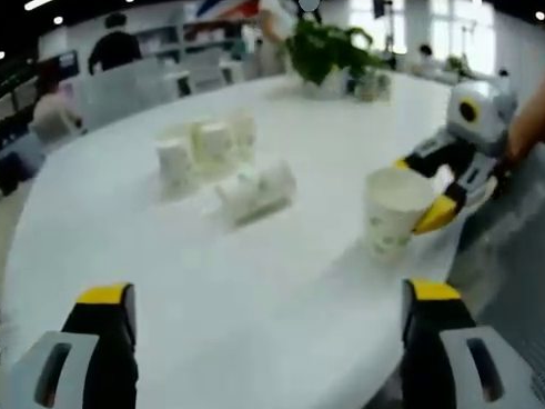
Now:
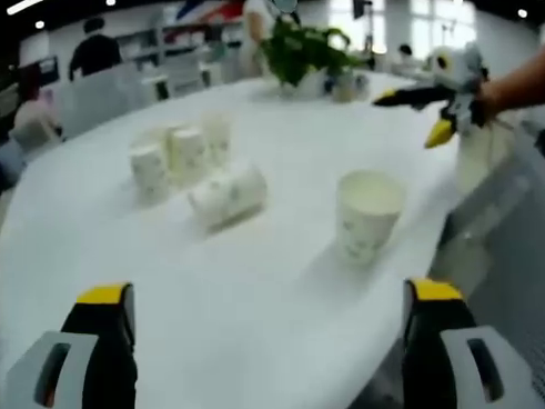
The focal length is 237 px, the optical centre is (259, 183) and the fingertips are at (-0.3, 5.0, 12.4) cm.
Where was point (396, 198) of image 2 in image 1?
[424, 195]
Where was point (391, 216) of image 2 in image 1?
[418, 212]
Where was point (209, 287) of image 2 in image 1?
[234, 279]
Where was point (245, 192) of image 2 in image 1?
[273, 186]
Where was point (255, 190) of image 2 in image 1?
[283, 184]
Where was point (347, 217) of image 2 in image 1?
[375, 213]
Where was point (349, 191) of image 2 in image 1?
[376, 188]
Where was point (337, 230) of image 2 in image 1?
[364, 226]
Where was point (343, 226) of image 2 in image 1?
[370, 222]
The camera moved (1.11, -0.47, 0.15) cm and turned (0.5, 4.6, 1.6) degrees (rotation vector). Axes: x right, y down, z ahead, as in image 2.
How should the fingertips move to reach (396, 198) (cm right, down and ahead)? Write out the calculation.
Same point in image 1: (424, 195)
Lens distortion: too large to triangulate
Estimated depth ≈ 18.4 cm
Right of the camera ≈ 12.1 cm
Down from the camera ≈ 1.3 cm
Offset = (right, down, depth) - fingertips = (12.1, 1.3, 18.4) - (-0.3, 5.0, 12.4) = (12.4, -3.7, 6.0) cm
Is that point where the fingertips would close? no
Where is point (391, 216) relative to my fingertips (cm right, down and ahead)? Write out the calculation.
Same point in image 1: (418, 212)
Lens distortion: too large to triangulate
Estimated depth ≈ 17.7 cm
Right of the camera ≈ 11.1 cm
Down from the camera ≈ 2.7 cm
Offset = (right, down, depth) - fingertips = (11.1, 2.7, 17.7) - (-0.3, 5.0, 12.4) = (11.4, -2.3, 5.3) cm
Is that point where the fingertips would close? no
